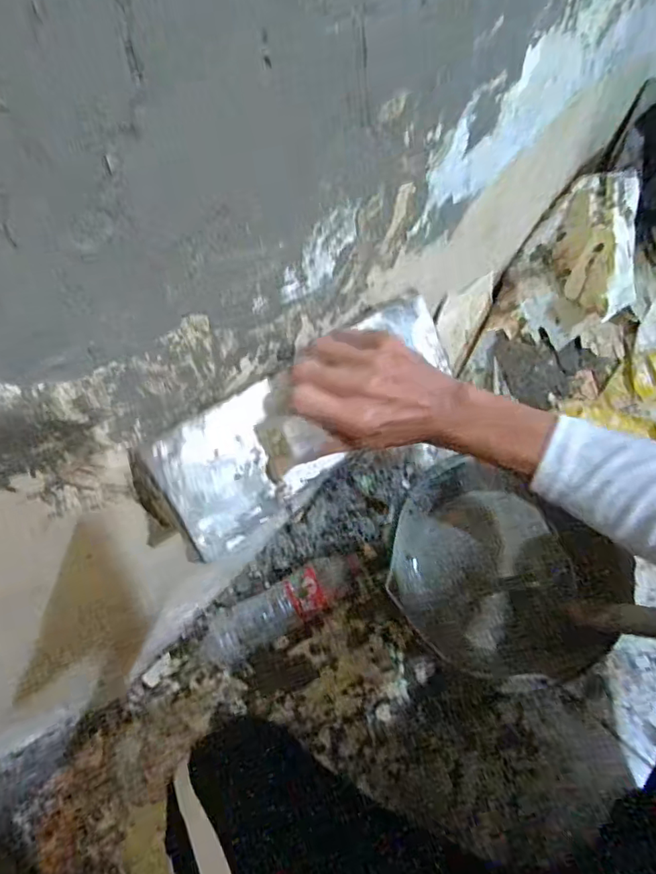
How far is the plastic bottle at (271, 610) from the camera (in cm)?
74.5
